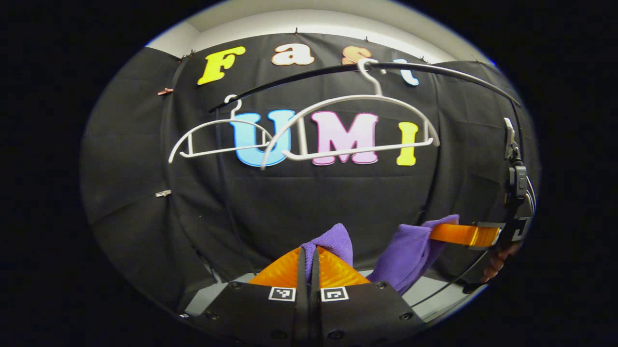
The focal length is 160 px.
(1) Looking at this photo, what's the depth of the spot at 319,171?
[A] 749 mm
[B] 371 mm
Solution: A
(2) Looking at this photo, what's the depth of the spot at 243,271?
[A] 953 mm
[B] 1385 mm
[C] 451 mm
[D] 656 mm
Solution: A
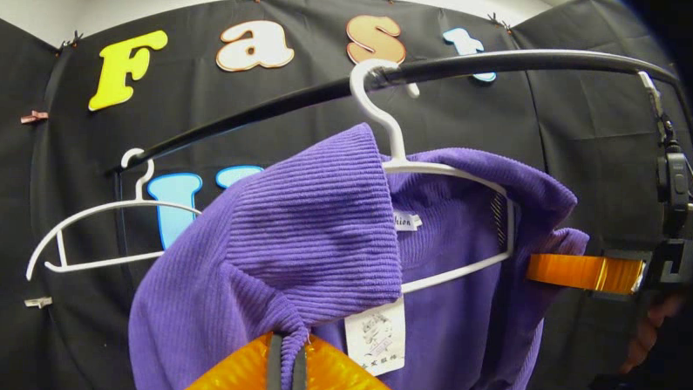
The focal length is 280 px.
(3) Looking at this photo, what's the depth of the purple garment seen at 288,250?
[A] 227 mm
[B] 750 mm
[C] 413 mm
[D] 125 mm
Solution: D
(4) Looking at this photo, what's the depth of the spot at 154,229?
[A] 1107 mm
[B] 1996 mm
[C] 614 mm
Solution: C
